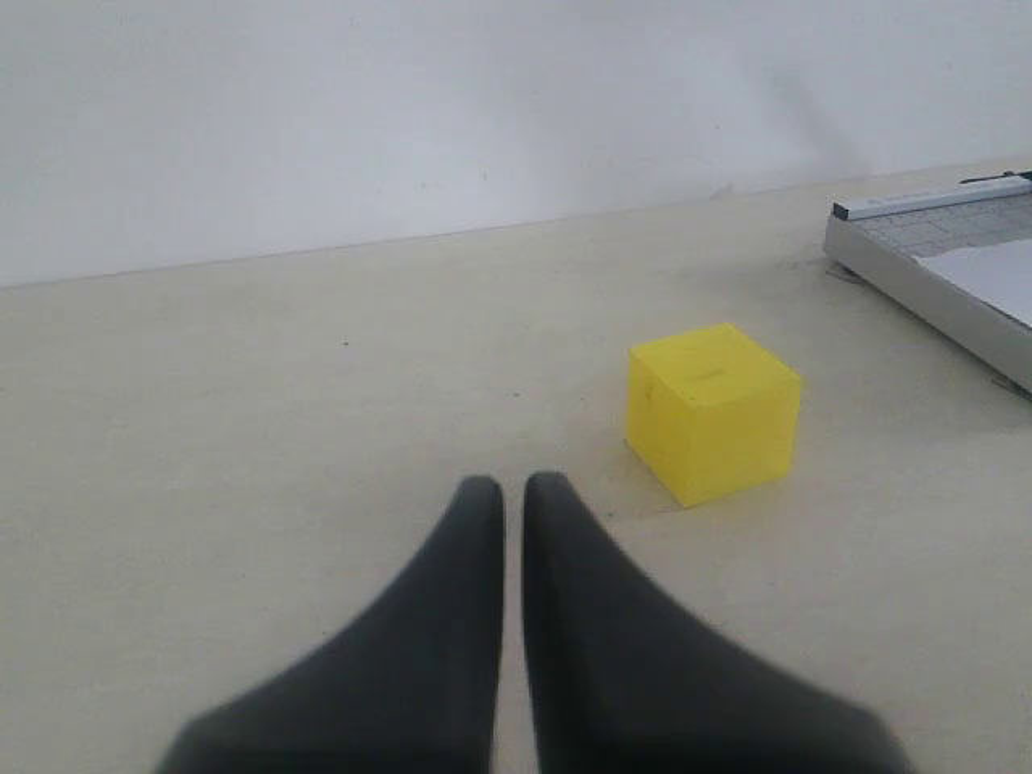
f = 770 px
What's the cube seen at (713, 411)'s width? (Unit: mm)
92

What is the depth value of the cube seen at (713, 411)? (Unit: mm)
361

